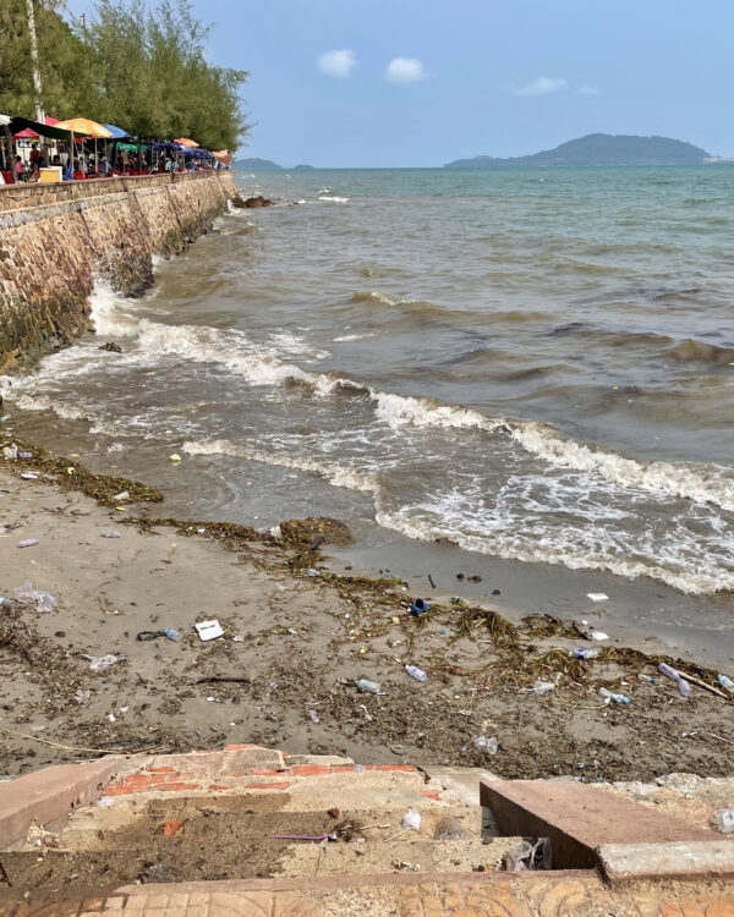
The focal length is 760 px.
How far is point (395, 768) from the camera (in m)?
4.010
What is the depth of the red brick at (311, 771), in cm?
384.8
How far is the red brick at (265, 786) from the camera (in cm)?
356.4
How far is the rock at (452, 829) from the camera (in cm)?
316.0
